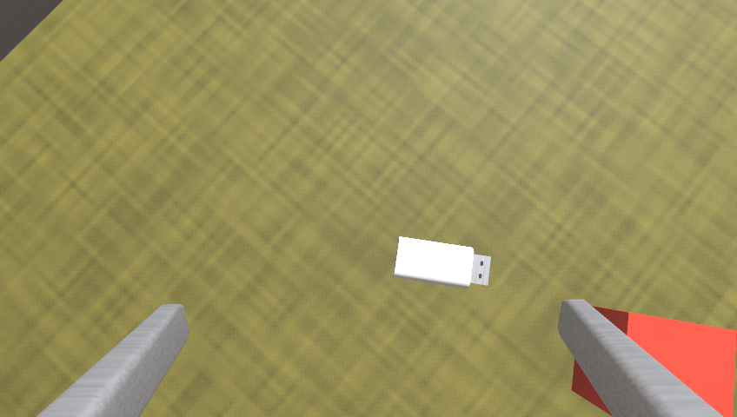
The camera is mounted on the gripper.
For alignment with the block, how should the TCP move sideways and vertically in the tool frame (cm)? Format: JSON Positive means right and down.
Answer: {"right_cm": 12.0, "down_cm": 4.4}
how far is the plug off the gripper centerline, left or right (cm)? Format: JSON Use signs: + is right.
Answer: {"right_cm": 3.3}
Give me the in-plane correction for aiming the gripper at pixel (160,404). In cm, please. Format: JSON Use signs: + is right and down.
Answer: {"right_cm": -10.3, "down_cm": 9.6}
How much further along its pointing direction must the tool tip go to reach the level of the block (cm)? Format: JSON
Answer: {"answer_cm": 3.8}
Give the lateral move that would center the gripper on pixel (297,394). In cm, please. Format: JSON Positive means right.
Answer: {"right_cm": -3.6}
